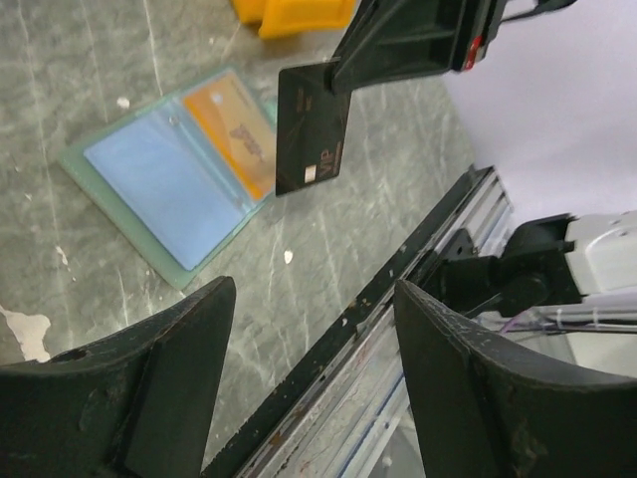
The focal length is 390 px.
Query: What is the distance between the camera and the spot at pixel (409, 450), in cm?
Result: 38 cm
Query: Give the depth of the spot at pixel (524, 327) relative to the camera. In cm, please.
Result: 64 cm
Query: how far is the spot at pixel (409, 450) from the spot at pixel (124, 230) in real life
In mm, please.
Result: 326 mm
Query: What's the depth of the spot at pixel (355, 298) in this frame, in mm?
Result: 373 mm
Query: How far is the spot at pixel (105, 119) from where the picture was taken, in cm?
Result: 24 cm
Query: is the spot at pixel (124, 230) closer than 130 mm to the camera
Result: no
